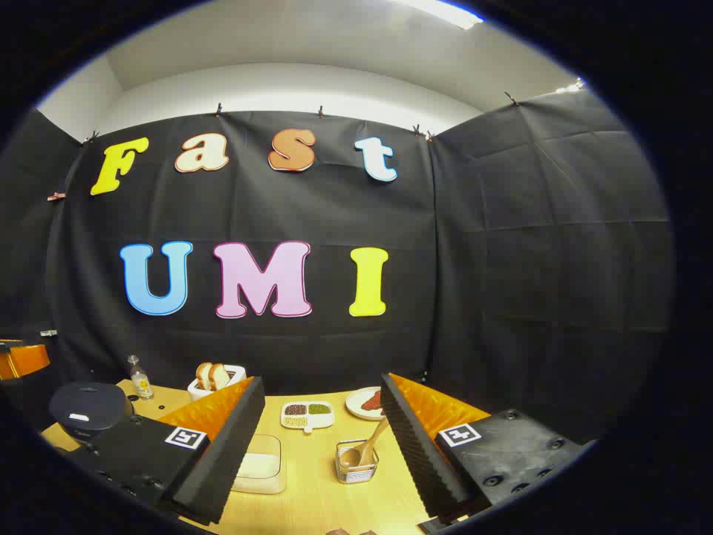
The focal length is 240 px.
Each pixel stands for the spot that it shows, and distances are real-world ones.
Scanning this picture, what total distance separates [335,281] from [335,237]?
19.9 centimetres

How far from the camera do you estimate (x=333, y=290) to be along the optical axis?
2.993 ft

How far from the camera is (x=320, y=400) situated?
0.693m

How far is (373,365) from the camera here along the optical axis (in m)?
0.965

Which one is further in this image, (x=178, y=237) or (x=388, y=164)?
(x=388, y=164)

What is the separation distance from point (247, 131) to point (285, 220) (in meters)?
0.523

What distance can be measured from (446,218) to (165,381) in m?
1.507

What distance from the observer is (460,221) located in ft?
3.375

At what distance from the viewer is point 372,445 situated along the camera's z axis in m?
0.359

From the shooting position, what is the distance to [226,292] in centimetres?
74.9

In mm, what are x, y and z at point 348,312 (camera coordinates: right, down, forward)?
(-28, 202, 932)

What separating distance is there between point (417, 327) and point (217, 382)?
2.882 feet

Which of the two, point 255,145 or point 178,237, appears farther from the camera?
point 255,145

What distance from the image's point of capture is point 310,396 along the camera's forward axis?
714mm

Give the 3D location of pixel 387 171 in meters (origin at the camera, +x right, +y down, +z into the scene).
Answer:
(0.164, -0.530, 1.076)

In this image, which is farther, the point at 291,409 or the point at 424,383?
the point at 424,383

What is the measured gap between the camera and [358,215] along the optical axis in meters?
0.987

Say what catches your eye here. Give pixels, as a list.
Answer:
- worktop [320,491]
- chopstick holder [356,462]
